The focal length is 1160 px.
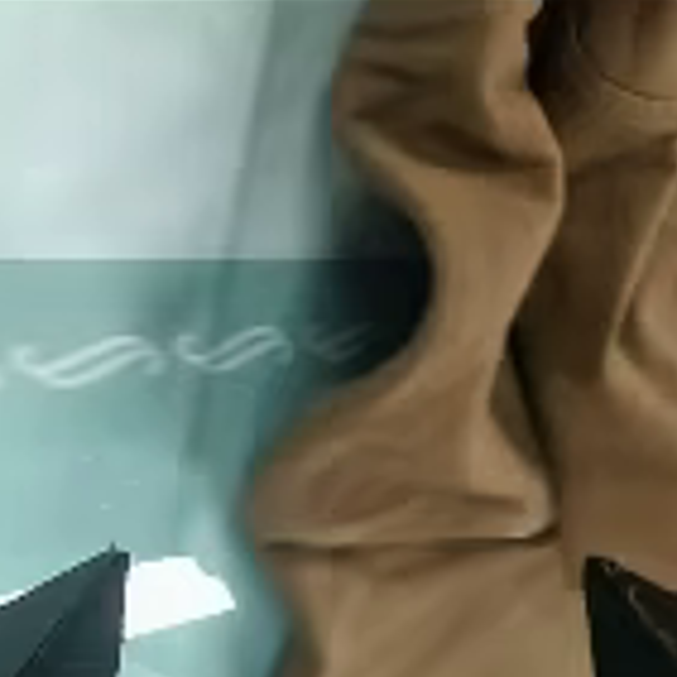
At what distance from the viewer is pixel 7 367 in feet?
0.66

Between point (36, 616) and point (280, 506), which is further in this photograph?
point (280, 506)

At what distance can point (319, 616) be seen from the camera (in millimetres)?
277

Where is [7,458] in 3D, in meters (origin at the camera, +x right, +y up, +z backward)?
(-0.059, -0.022, -0.207)

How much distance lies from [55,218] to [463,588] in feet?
0.55

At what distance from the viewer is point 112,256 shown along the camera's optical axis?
8.39 inches

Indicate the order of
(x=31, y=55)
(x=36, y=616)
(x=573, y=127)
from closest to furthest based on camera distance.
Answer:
(x=36, y=616) → (x=31, y=55) → (x=573, y=127)

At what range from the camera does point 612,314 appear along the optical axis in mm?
281

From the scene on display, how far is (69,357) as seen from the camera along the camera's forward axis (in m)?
0.21

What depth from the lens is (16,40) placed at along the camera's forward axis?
188 millimetres

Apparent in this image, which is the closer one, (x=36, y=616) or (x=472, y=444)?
(x=36, y=616)

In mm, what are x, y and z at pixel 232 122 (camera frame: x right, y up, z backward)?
(-20, 41, -226)

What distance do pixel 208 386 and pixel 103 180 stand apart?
0.170 feet

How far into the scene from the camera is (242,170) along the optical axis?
230 millimetres

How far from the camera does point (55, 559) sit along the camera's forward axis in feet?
0.73

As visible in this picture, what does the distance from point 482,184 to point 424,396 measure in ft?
0.15

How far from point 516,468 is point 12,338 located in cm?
13.2

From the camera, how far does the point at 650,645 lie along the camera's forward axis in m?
0.10

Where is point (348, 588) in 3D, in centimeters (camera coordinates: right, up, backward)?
(0.2, -6.2, -28.1)

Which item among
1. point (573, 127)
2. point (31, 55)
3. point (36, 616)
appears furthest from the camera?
point (573, 127)

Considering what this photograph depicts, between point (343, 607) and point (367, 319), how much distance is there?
0.07 metres

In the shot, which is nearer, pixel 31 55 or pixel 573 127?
pixel 31 55
